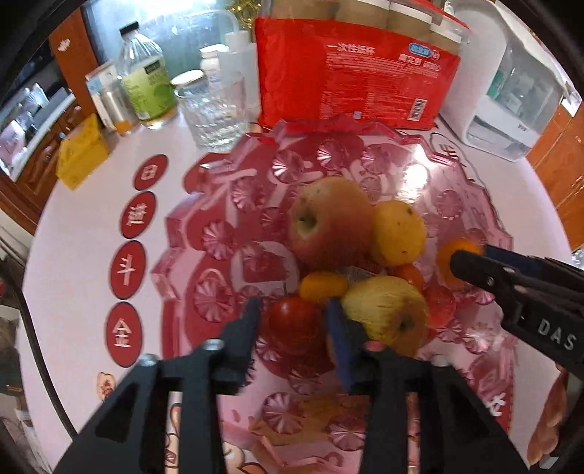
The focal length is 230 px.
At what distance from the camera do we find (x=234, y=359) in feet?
0.241

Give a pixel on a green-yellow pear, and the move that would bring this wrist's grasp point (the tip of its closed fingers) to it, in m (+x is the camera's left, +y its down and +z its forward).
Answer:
(386, 310), offset (-0.052, -0.001, -0.021)

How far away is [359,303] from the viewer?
0.379 feet

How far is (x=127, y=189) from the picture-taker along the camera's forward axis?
0.231 meters

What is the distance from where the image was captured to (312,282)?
0.495ft

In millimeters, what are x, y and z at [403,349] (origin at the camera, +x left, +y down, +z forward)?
(-62, 56, 103)

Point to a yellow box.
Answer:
(82,153)

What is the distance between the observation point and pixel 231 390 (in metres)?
0.065

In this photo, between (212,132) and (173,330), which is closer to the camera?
(173,330)

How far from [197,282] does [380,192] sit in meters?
0.176

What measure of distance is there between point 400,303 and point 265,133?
0.157 meters

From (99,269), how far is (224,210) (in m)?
0.178

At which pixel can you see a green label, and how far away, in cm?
(146,80), 20.3 cm

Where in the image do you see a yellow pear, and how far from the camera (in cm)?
(399,233), 14.7 cm

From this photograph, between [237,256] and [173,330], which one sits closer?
[173,330]

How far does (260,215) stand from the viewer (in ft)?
0.577

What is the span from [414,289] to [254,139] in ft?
0.513

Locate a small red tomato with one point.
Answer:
(292, 319)

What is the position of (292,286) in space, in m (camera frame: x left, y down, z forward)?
(-0.002, 0.032, 0.181)

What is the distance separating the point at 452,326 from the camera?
0.142m

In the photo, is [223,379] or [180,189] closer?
[223,379]

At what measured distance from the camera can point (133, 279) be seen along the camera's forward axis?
0.598 ft

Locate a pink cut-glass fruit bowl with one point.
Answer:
[204,233]
